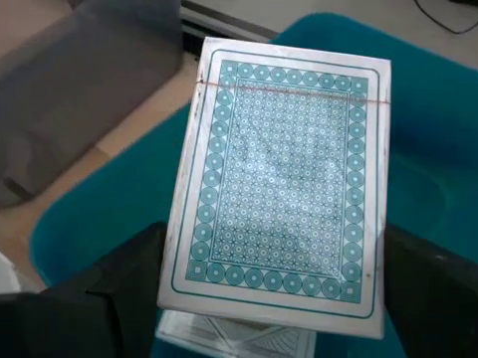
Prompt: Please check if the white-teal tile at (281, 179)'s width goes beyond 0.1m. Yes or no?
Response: No

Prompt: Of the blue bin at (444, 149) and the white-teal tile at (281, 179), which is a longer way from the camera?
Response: It's the blue bin.

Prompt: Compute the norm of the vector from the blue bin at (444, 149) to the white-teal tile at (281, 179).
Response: It's about 0.124m.

